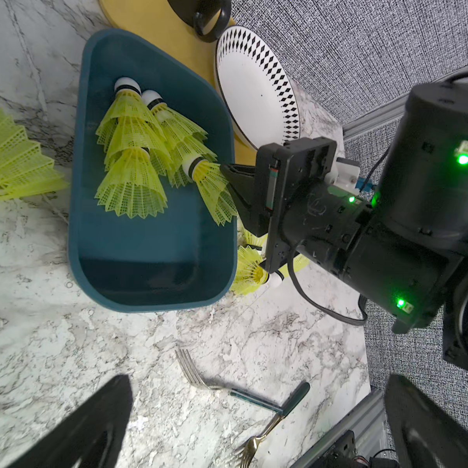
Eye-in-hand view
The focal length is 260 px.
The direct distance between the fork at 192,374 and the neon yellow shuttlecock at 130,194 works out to 201 mm.
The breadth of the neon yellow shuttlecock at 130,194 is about 57 mm.
